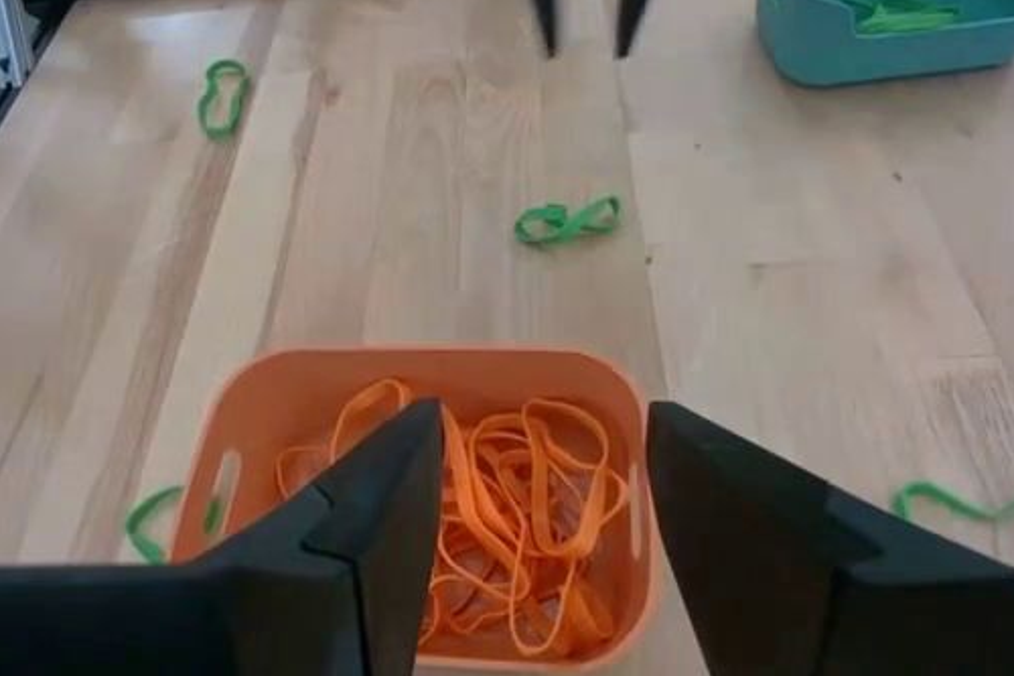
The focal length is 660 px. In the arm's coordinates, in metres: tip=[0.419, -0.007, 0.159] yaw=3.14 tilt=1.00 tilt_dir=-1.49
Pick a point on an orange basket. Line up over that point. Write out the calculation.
Orange basket: at (615, 400)
Going straight down, the gripper lands at: (570, 602)
Gap right in the image ≈ 0.021 m
Gap up in the image ≈ 0.064 m
Image right, in the arm's axes = (cos(yaw), sin(yaw)) = (cos(3.14), sin(3.14)) = (-1.000, 0.002)
Image up, in the arm's axes = (-sin(yaw), cos(yaw)) = (-0.002, -1.000)
Move = gap right × image right + gap up × image up = 0.021 × (-1.000, 0.002) + 0.064 × (-0.002, -1.000) = (-0.021, -0.064) m
New position = tip + move = (0.419, -0.007) + (-0.021, -0.064) = (0.398, -0.071) m
Length of the move = √((-0.021)² + (-0.064)²) = 0.067 m
Already lined up (within 0.02 m)? 0.067 ≥ 0.02, so no
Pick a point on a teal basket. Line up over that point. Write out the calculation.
Teal basket: at (907, 9)
Going straight down, the gripper lands at: (570, 602)
Gap right in the image ≈ 0.231 m
Gap up in the image ≈ 0.341 m
Image right, in the arm's axes = (cos(yaw), sin(yaw)) = (cos(3.14), sin(3.14)) = (-1.000, 0.002)
Image up, in the arm's axes = (-sin(yaw), cos(yaw)) = (-0.002, -1.000)
Move = gap right × image right + gap up × image up = 0.231 × (-1.000, 0.002) + 0.341 × (-0.002, -1.000) = (-0.232, -0.341) m
New position = tip + move = (0.419, -0.007) + (-0.232, -0.341) = (0.187, -0.348) m
Length of the move = √((-0.232)² + (-0.341)²) = 0.412 m
Already lined up (within 0.02 m)? 0.412 ≥ 0.02, so no
